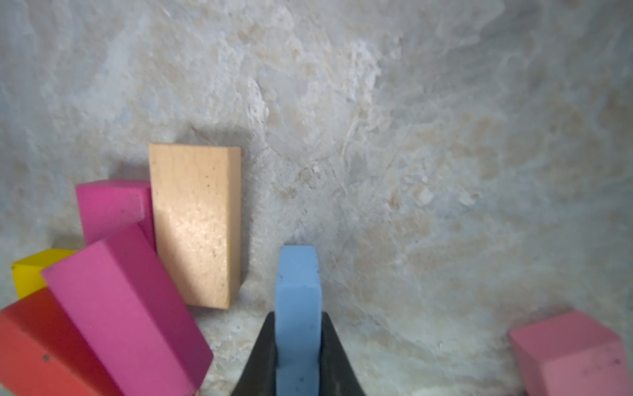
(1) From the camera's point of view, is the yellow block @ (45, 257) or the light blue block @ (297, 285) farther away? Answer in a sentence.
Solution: In this photo, of the light blue block @ (297, 285) and the yellow block @ (45, 257), the more distant one is the yellow block.
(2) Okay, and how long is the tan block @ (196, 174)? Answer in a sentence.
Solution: Lengthwise, the tan block @ (196, 174) comes in at around 59 mm.
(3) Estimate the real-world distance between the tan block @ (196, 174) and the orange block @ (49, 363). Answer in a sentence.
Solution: From the tan block @ (196, 174) to the orange block @ (49, 363) it is 86 mm.
